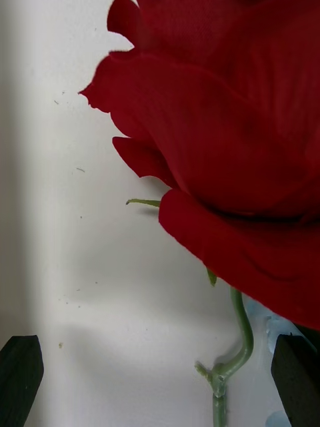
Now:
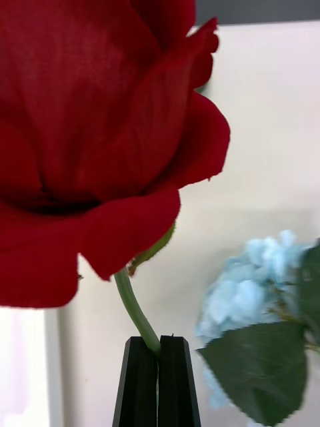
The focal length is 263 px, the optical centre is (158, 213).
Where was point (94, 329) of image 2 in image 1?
[73, 260]
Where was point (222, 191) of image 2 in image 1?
out of view
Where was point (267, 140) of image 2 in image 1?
out of view
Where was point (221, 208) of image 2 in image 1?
out of view
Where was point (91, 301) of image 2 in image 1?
[69, 201]
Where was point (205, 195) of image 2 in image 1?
out of view
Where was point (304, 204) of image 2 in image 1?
out of view
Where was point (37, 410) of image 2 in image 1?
out of view
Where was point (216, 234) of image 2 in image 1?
out of view
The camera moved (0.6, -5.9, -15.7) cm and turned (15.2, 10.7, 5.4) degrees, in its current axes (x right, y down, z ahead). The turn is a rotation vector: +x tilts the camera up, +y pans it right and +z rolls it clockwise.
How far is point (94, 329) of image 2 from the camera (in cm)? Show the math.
Match in image 1: (73, 260)
Lens distortion: small
With the camera's turn undone = (73, 260) rotated by (-15.2, -10.7, -5.4) degrees = (12, 358)
Disparity in x = 12 - 94 = -82 px
Pixels from centre = 12 - 158 = -146 px
Depth = (focal length * move right - pixels from centre * move ahead) / disparity = (263 * 0.6 - (-146) * (-15.7)) / (-82) = (157.8 - 2292.2) / (-82) = -2134.4 / (-82) = 26.0 cm
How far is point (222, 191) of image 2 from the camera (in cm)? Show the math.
Match in image 1: out of view, so can't triangulate
Estimated depth ~ 28.3 cm
